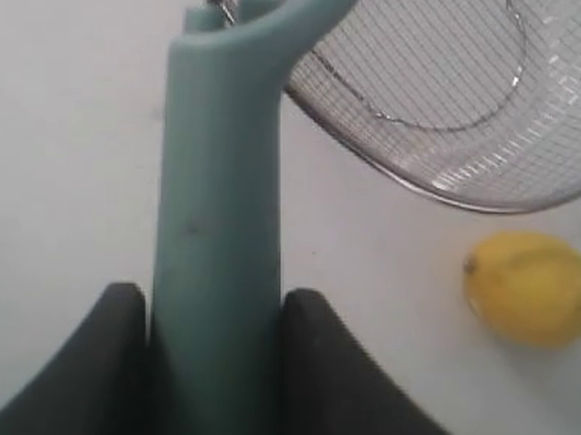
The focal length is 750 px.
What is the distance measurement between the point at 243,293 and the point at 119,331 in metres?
0.02

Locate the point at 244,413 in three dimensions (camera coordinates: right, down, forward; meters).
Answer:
(-0.005, 0.021, 0.084)

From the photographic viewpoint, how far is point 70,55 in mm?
370

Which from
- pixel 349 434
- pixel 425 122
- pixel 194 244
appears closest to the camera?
pixel 349 434

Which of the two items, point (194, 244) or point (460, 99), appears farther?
point (460, 99)

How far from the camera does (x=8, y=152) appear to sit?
1.177 ft

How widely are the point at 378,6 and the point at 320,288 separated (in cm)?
15.8

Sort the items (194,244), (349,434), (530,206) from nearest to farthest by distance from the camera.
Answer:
1. (349,434)
2. (194,244)
3. (530,206)

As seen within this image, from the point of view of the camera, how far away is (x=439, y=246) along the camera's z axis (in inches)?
16.41

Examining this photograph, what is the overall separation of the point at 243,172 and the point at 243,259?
13mm

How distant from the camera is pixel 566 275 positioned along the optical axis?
1.215 feet

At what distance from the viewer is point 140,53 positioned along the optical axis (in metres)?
0.38

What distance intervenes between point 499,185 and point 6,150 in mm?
241

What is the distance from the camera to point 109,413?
8.2 centimetres

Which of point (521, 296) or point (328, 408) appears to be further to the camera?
point (521, 296)

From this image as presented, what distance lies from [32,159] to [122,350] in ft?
0.96

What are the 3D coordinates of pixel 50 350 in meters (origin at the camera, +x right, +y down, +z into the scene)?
(-0.115, 0.064, 0.359)

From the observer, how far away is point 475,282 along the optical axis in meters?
0.39

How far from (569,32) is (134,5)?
0.24 m

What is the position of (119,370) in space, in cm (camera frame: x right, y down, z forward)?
(-2.0, 1.8, 9.0)

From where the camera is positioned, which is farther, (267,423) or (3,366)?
(3,366)

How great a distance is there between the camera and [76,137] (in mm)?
368

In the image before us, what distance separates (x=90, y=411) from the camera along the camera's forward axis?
0.258ft
